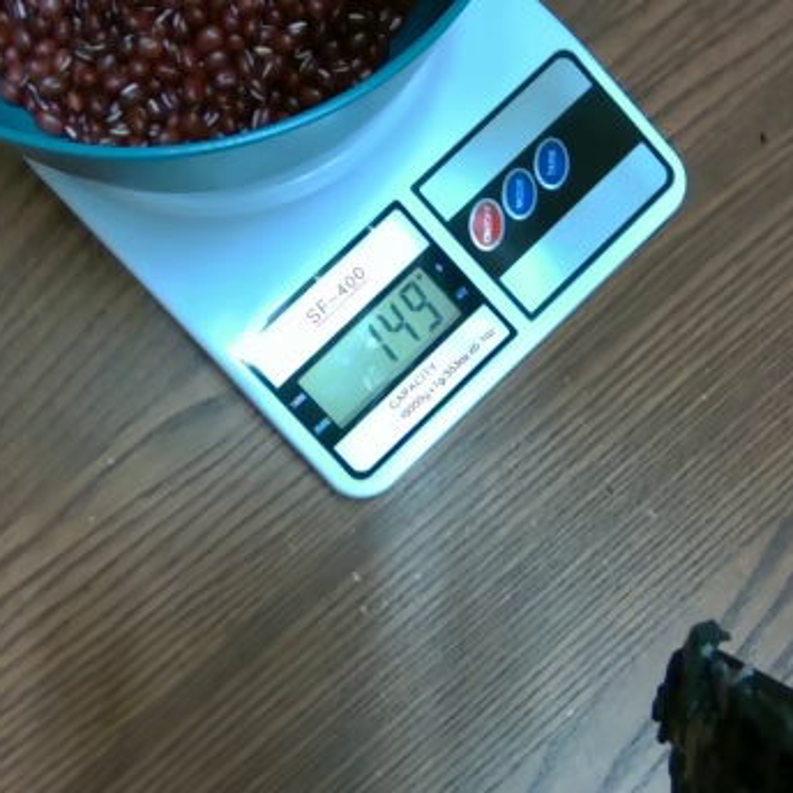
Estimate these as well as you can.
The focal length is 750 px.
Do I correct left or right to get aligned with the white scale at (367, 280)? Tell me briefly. Right!
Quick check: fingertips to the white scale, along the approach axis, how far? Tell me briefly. Still 15.2 cm.
